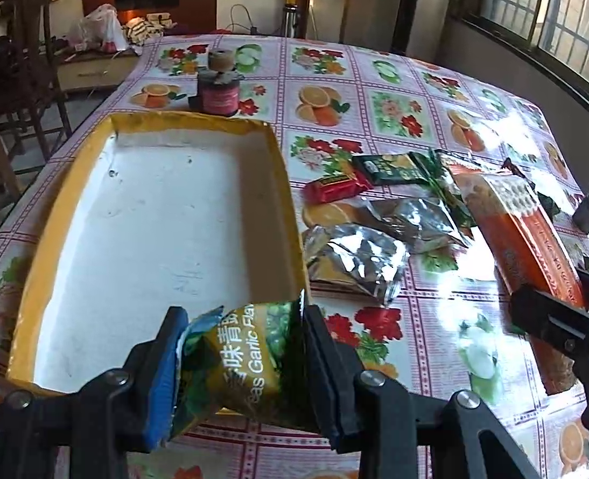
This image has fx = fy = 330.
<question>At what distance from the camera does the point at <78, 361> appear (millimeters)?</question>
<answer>About 178mm.</answer>
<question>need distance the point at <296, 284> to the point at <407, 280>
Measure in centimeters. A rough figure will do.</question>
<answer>About 10cm.</answer>
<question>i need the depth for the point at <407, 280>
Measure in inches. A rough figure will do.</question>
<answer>About 11in.</answer>
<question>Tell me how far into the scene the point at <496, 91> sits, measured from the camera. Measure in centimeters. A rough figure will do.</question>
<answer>About 57cm.</answer>
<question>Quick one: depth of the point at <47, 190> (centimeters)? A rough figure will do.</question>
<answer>About 27cm.</answer>
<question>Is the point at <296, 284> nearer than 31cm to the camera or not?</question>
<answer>Yes.</answer>
